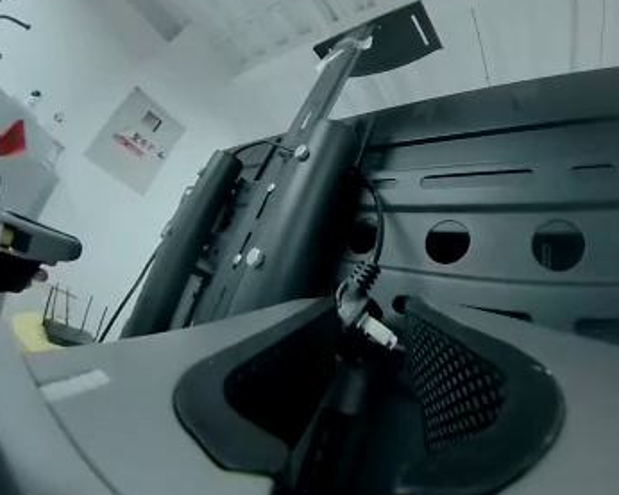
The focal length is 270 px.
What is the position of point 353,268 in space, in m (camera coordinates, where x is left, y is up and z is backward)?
(-0.032, -0.016, -0.201)

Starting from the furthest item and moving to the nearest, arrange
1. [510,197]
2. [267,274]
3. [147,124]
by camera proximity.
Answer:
[147,124], [267,274], [510,197]

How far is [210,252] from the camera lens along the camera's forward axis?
35.7cm

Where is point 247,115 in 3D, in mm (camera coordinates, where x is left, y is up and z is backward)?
(603, 1161, -2267)

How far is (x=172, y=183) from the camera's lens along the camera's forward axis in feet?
6.24

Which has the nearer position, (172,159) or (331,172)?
(331,172)

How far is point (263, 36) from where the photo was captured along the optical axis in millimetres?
1640

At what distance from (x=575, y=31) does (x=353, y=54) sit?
158.4cm

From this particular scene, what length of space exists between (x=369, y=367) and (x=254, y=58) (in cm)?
237.6

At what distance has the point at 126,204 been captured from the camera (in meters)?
1.70

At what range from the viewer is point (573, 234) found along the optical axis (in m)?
0.10

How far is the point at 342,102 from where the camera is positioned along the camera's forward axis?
2035 mm

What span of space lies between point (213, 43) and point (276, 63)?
720 millimetres

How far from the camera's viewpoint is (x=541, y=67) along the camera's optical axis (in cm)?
98.0

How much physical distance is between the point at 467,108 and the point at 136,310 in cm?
50.0

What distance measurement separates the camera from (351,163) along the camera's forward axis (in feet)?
0.74
